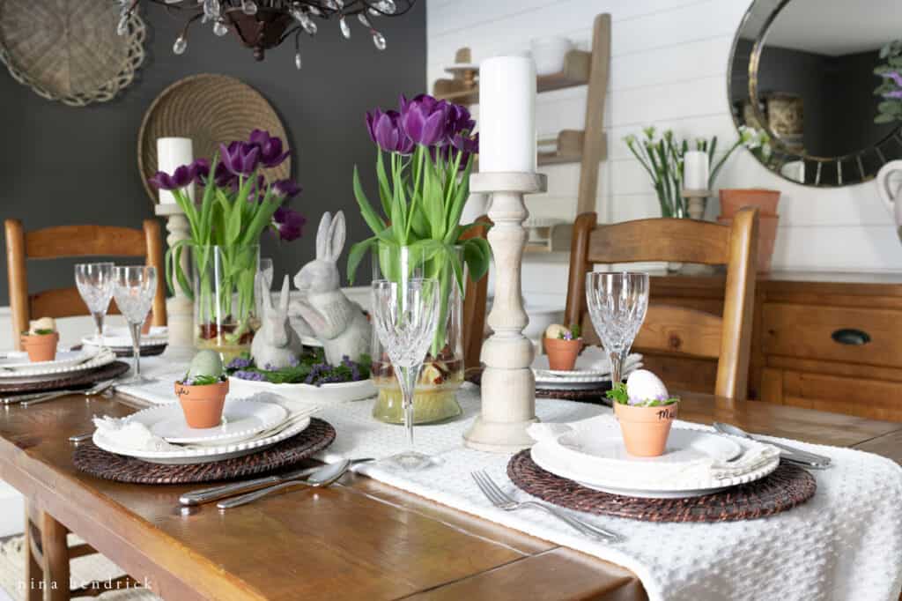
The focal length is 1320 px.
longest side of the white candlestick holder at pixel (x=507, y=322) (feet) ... 1
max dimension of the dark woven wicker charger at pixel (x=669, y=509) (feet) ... 1
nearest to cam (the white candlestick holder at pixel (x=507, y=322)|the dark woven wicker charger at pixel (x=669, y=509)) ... dark woven wicker charger
